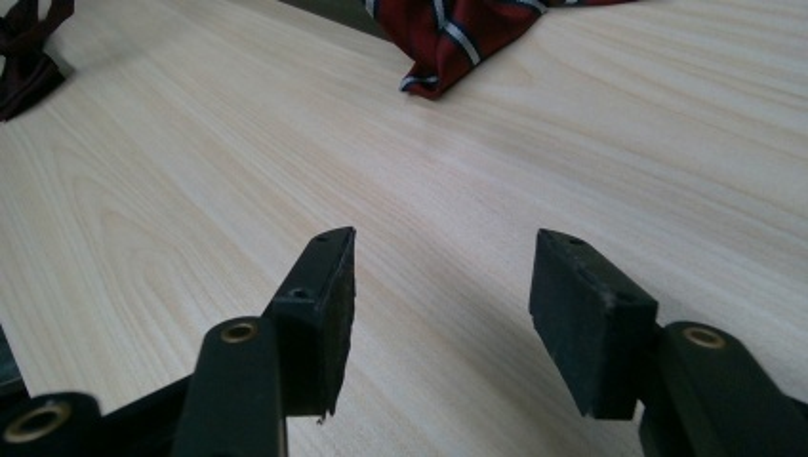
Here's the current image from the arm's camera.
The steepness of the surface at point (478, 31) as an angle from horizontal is 59 degrees.
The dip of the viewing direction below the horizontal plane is 60 degrees.
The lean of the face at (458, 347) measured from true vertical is 90 degrees.
